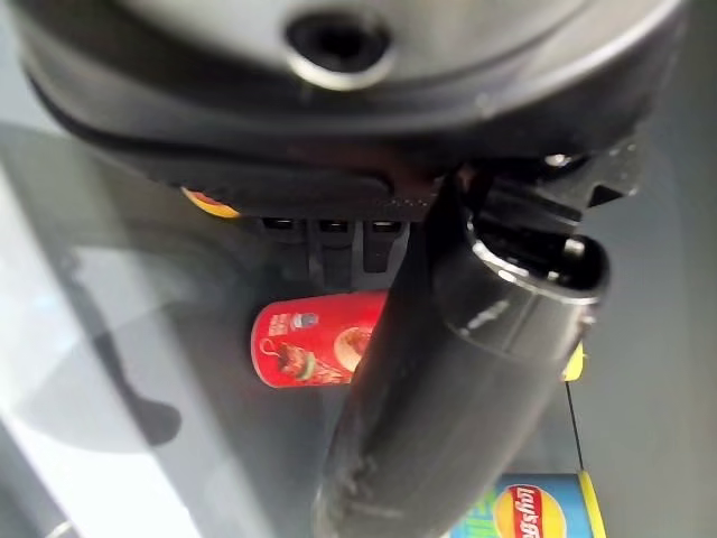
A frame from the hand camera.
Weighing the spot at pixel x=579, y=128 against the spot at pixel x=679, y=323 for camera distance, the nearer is the spot at pixel x=579, y=128.
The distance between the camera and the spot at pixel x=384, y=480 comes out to 0.070 metres.
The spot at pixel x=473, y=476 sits 0.068 metres from the camera.
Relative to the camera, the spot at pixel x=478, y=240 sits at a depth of 0.056 metres.
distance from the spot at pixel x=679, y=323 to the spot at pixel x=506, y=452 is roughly 0.337 metres
